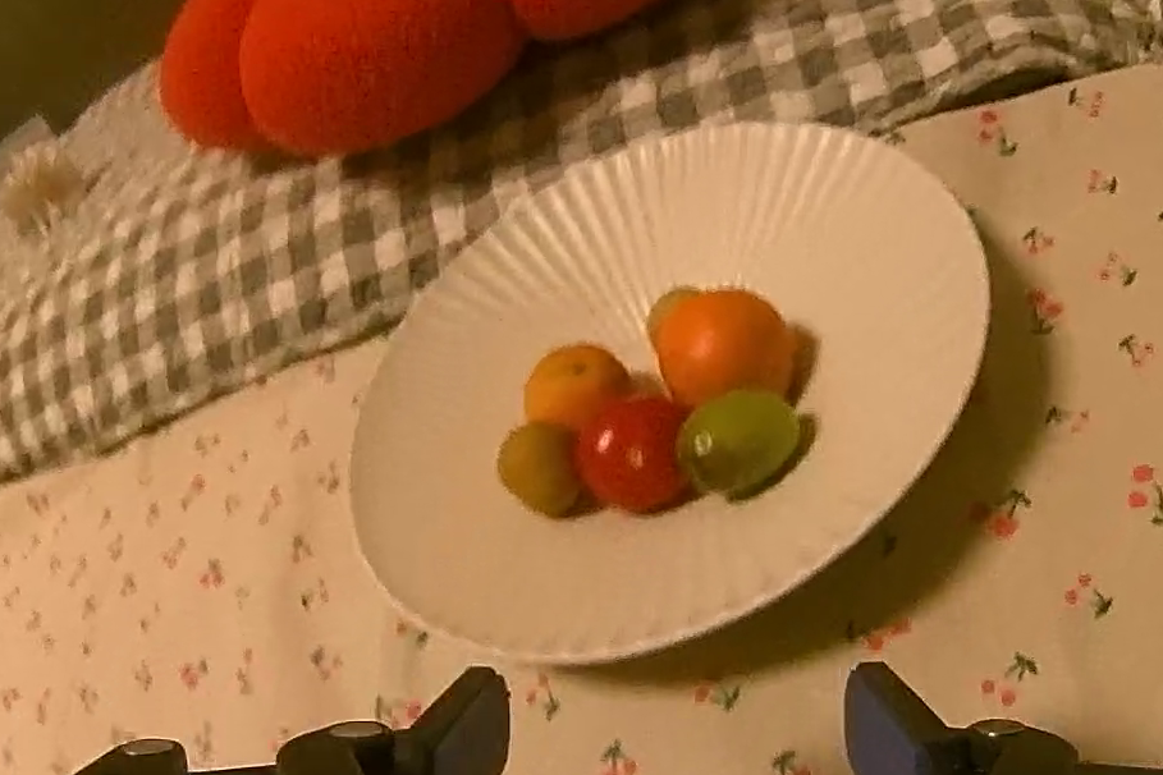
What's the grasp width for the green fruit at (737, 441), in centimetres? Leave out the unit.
3.5

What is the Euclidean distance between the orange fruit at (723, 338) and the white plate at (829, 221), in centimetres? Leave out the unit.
6.5

